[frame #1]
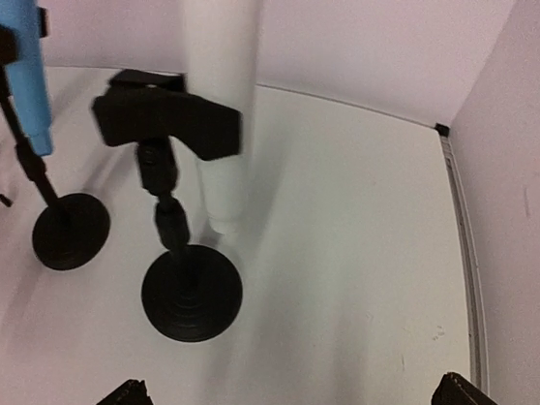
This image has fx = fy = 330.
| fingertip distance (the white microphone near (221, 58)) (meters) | 0.127 |
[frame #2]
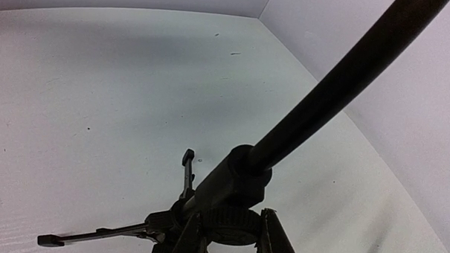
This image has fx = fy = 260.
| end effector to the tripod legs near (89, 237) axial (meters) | 0.042 |
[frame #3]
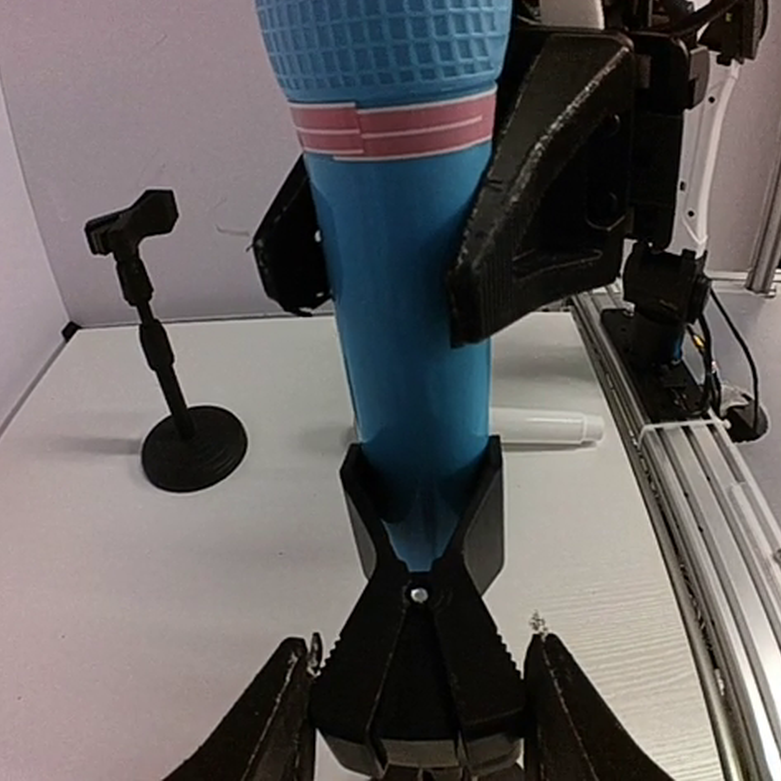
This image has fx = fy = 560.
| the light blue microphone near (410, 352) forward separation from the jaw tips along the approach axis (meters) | 0.034 |
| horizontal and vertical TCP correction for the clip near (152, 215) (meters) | 0.211 left, 0.032 up |
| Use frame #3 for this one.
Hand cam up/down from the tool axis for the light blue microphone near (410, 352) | up |
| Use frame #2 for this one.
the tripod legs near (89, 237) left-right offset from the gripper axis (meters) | 0.123 left |
